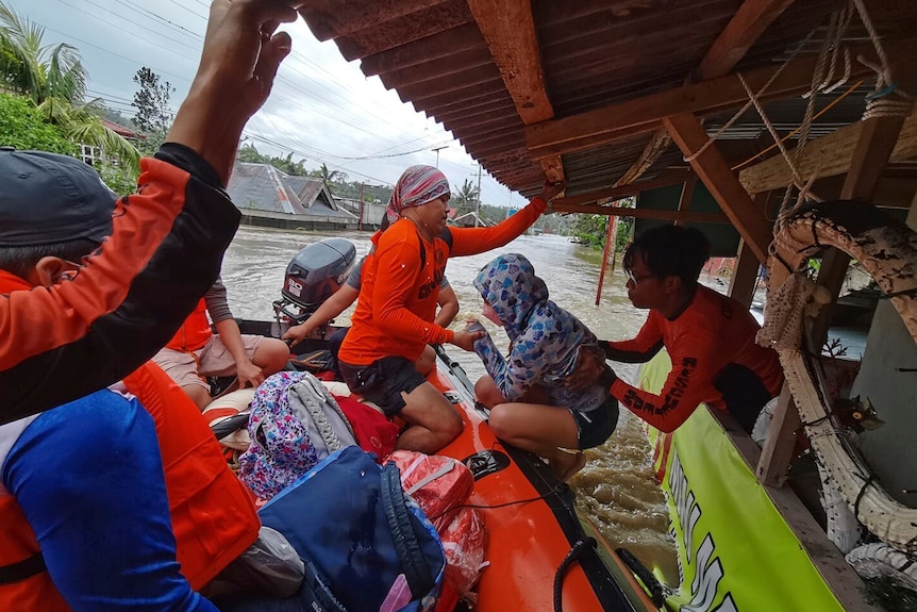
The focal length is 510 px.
Is the outboard motor located more distant from the camera compared to the red bag near 434,483? Reply YES or NO.
YES

How much is the distance from the outboard motor near 314,278 to the backpack near 290,431? Reply in plain English.
The distance of the outboard motor near 314,278 from the backpack near 290,431 is about 1.51 metres.

Report the depth value at the backpack near 290,431. Reply in plain English.
Seen from the camera, the backpack near 290,431 lies at a depth of 1.37 metres.

What's the z-distance of the point at 317,282 from the camera? Reply in plain English.
The point at 317,282 has a depth from the camera of 2.78 metres.

Which of the point at 116,265 and the point at 553,336 is at the greater distance from the camera? Reply in plain English.
Of the point at 116,265 and the point at 553,336, the more distant from the viewpoint is the point at 553,336.

Give the depth of the point at 61,343 relative to the camera. Reply in plain English.
The estimated depth of the point at 61,343 from the camera is 0.60 metres.

Estimate how far the point at 317,282 lies from the point at 61,343 in the physical scene. Reply in plain English.
The distance from the point at 61,343 to the point at 317,282 is 2.20 metres.

